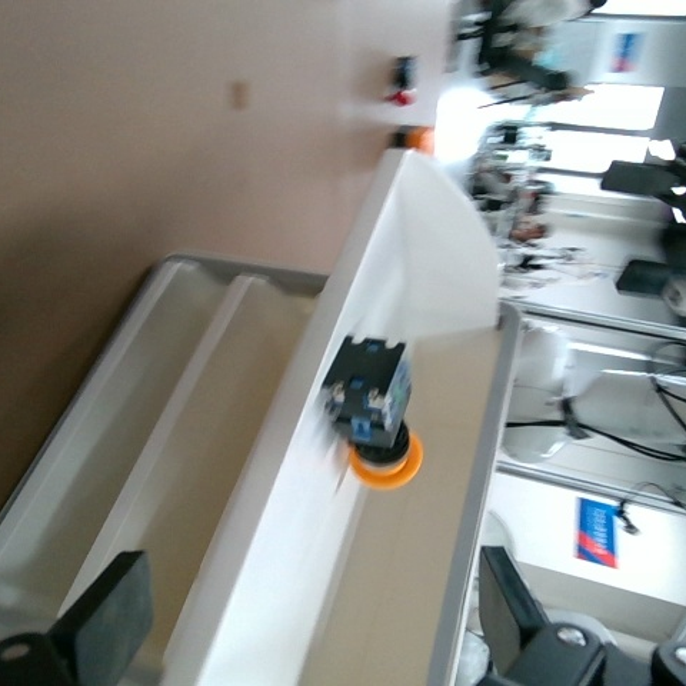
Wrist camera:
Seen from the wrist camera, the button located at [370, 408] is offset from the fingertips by 0.019 m right.
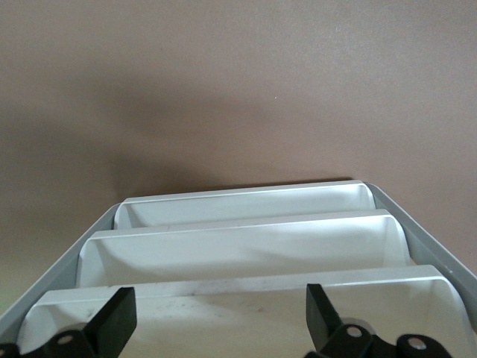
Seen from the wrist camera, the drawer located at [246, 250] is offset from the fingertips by 0.015 m right.
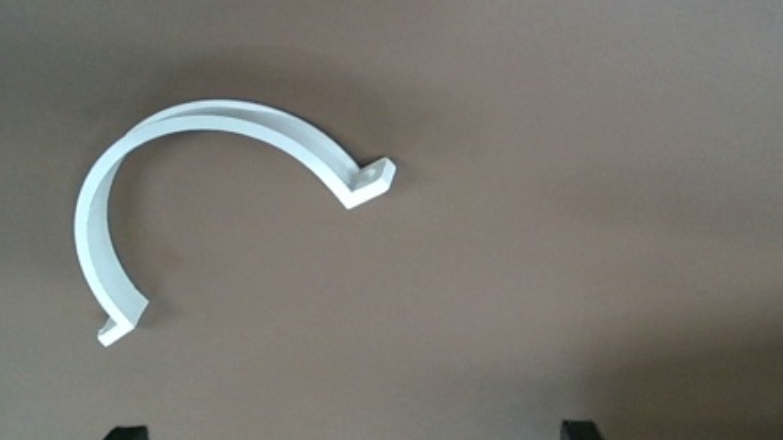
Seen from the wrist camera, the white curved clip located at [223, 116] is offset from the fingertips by 0.077 m left.
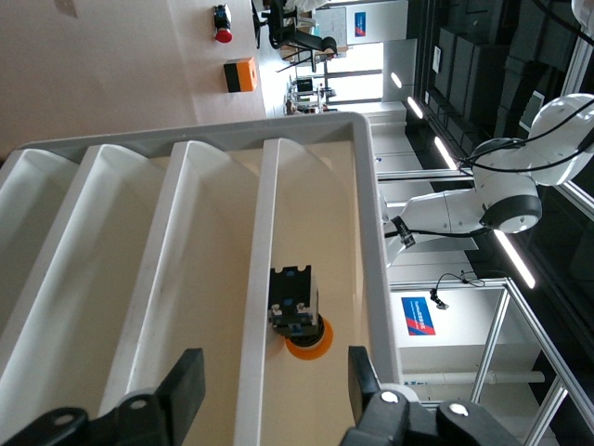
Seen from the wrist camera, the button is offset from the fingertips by 0.009 m right.
